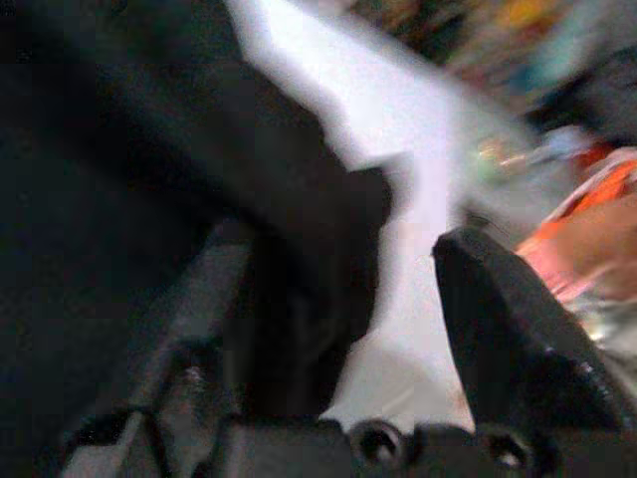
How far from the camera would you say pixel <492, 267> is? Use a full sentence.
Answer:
From the viewpoint of this photo, pixel <492, 267> is 8 cm away.
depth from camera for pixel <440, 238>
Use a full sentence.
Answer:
Pixel <440, 238> has a depth from the camera of 10 cm.
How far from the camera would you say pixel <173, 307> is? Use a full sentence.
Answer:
The camera sees pixel <173, 307> at a depth of 6 cm.
